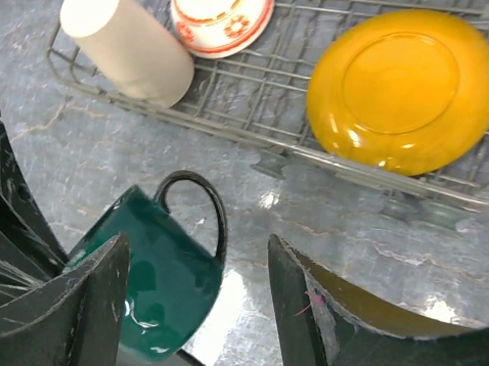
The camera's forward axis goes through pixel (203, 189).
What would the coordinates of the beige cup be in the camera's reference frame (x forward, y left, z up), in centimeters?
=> [34.3, 7.0, 12.9]
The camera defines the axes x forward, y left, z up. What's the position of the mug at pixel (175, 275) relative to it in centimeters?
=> [23.6, 1.7, -5.1]
